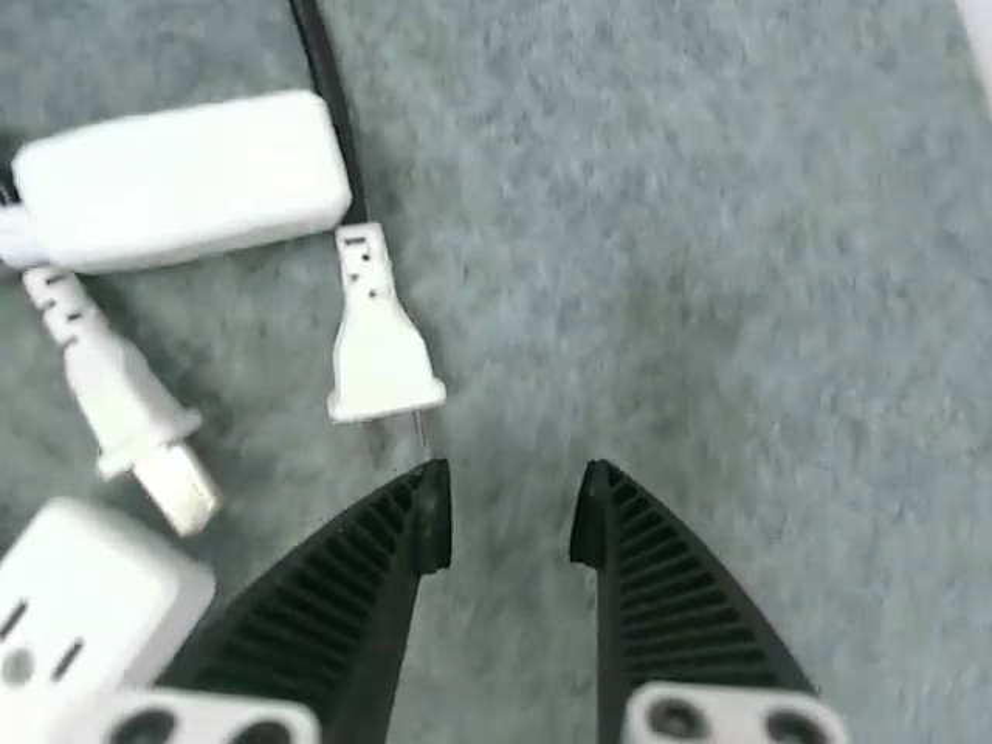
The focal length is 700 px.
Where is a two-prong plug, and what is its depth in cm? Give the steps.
Pixel: (380, 351)
Opposite edges: (350, 225), (389, 414)
Span in pixels = sqrt((389 - 350)^2 + (414 - 225)^2) = 193 px
Real span: about 4.1 cm
Distance from the camera = focal length * real span / span in pixels = 700 * 4.1 / 193 = 14.9 cm
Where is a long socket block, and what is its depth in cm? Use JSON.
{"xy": [179, 172], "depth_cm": 11.7}
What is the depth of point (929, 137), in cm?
21.9
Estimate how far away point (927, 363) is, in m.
0.226
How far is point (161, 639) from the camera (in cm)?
12.8
